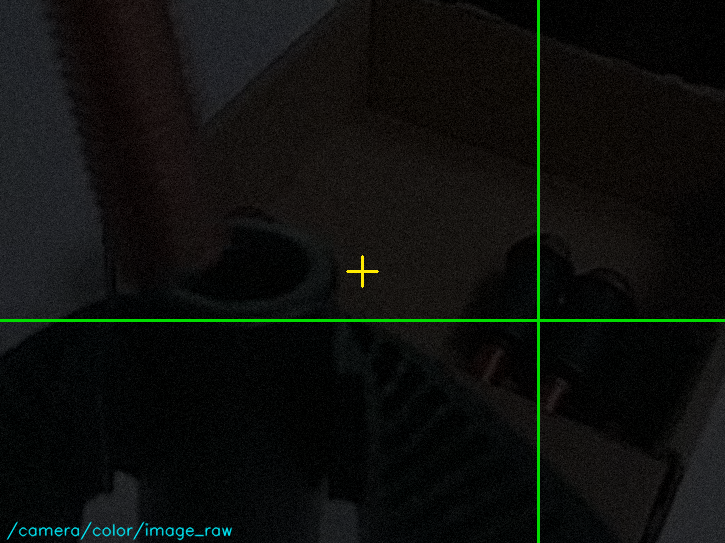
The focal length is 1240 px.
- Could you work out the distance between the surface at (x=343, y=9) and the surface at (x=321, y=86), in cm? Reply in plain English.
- The surface at (x=343, y=9) and the surface at (x=321, y=86) sit about 2.6 centimeters from each other.
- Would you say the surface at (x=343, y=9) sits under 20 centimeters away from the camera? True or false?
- false
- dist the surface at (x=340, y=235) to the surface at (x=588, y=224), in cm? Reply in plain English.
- The 3D distance between the surface at (x=340, y=235) and the surface at (x=588, y=224) comes to 8.2 centimeters.
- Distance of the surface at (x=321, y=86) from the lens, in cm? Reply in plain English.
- In camera coordinates, the surface at (x=321, y=86) has a depth of 40.6 centimeters.
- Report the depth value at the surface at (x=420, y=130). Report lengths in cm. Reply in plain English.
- The range from the camera to the surface at (x=420, y=130) is 44.1 centimeters.
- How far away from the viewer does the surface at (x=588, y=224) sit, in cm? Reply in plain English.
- Seen from the camera, the surface at (x=588, y=224) lies at a depth of 41.1 centimeters.
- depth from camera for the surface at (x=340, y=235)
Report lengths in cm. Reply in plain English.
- Seen from the camera, the surface at (x=340, y=235) lies at a depth of 39.4 centimeters.
